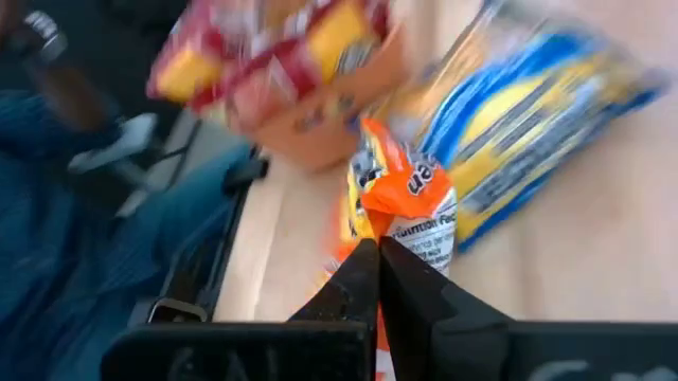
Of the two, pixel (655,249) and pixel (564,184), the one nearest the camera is pixel (655,249).
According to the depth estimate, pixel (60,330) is 60 cm from the camera.
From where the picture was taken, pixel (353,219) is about 11 cm away.
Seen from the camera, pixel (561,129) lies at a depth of 17 cm.
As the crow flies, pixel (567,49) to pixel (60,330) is 81 cm.
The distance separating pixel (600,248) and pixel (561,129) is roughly 6 cm.
